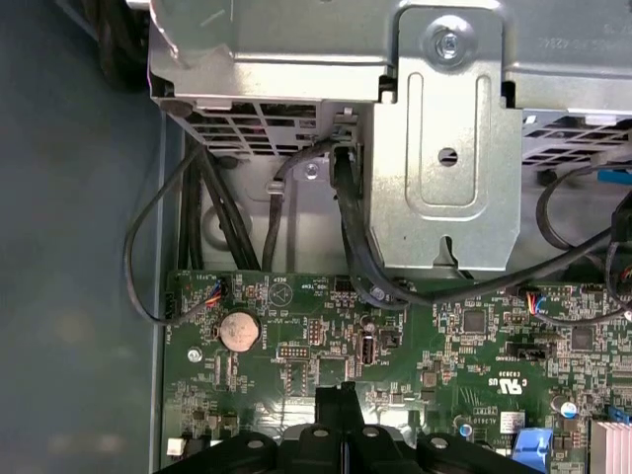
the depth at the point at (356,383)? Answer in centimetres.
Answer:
The depth is 20.4 cm.
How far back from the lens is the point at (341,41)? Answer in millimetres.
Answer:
Maybe 125 mm.
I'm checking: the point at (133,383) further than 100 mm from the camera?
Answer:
yes
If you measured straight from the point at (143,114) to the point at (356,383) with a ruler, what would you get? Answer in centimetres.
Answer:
16.8 cm
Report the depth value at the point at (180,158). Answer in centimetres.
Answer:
20.5 cm from the camera.
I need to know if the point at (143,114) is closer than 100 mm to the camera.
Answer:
no
